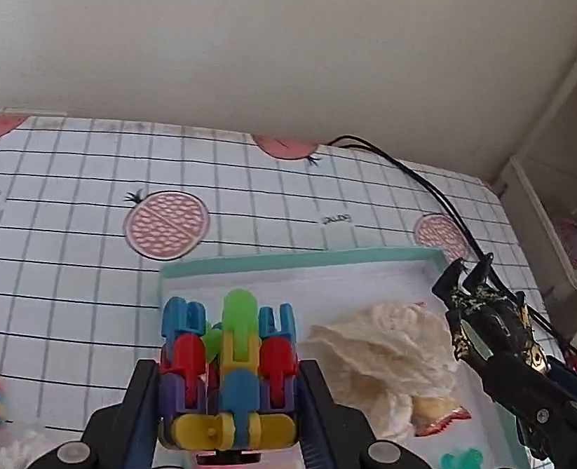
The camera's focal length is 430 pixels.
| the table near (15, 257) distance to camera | 9.9in |
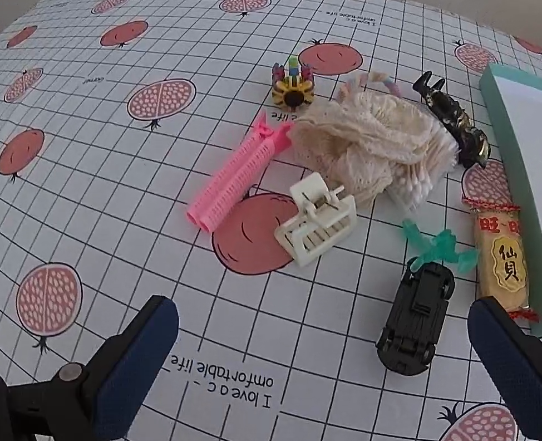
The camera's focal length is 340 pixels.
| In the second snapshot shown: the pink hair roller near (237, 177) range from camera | 8.4in |
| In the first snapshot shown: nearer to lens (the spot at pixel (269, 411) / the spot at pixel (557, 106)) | the spot at pixel (269, 411) |
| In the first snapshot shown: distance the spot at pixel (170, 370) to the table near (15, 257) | 8.6in |
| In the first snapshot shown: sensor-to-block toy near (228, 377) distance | 3.9in |
